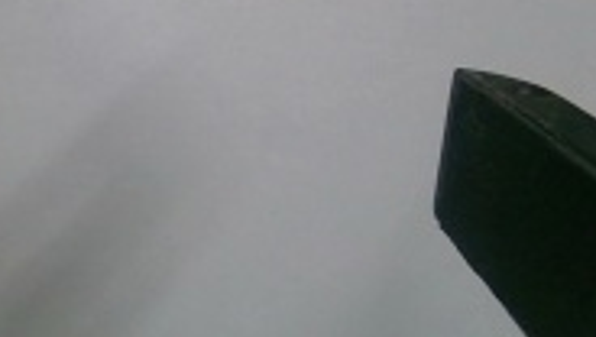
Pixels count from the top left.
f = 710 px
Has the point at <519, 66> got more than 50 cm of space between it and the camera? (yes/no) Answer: No.
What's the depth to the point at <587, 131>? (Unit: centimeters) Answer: 9.1 cm.
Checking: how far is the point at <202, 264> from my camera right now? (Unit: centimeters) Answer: 16.2 cm.
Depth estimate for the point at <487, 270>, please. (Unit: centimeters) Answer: 10.1 cm.
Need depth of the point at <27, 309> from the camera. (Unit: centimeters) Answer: 14.1 cm.
